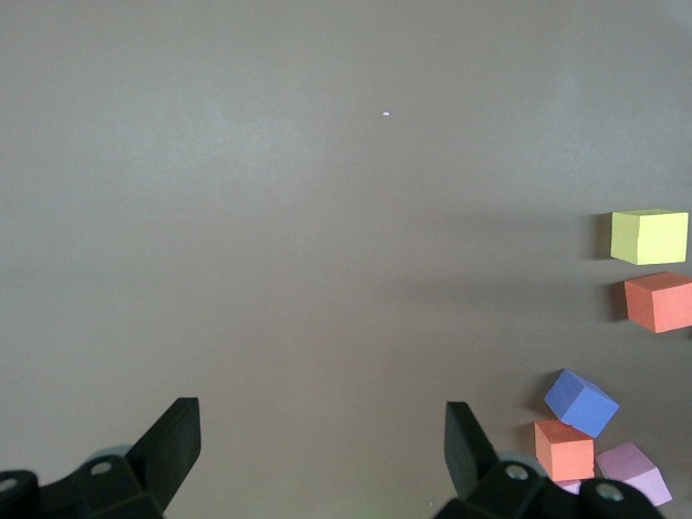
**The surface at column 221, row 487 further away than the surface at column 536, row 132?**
Yep.

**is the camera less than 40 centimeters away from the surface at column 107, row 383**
Nope.

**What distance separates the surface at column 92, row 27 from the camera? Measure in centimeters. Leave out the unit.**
54.7

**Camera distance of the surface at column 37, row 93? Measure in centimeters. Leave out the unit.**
56.5

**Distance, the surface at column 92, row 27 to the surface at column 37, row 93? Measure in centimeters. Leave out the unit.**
11.8

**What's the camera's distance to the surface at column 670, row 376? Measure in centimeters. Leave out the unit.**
62.9

